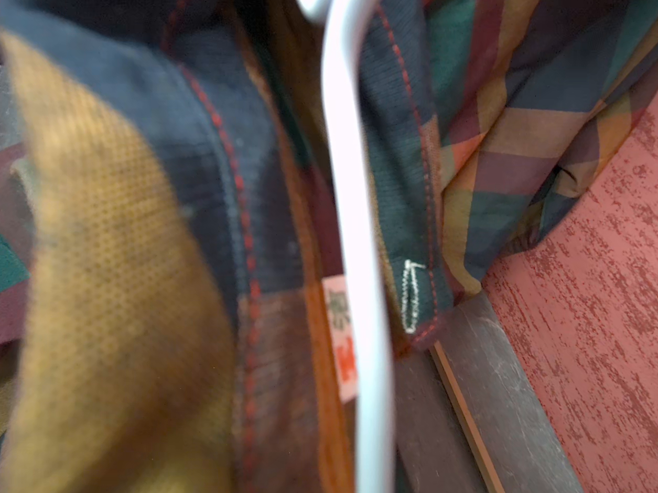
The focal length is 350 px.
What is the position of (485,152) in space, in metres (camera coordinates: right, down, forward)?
(0.190, -0.107, 0.409)

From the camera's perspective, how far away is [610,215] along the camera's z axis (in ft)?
1.388

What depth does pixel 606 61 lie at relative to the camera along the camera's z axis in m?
0.320

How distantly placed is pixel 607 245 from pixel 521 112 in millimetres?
208

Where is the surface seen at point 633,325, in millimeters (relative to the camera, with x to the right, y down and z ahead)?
(372, 89, 396)

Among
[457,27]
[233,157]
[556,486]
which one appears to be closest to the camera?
[233,157]

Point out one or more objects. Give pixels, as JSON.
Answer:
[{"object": "wire", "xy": [356, 205]}]

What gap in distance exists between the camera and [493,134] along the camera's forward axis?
39.9 centimetres

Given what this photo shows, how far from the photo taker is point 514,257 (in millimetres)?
562

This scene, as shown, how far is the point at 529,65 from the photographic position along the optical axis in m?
0.344

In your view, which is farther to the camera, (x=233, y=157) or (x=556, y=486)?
(x=556, y=486)

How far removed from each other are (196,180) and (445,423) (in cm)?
46.9

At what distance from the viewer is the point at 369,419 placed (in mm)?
71

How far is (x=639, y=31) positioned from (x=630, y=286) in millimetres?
267

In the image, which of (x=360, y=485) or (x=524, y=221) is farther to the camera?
(x=524, y=221)

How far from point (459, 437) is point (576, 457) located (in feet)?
0.602

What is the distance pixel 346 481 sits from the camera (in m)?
0.069

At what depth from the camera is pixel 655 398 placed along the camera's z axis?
0.373 meters
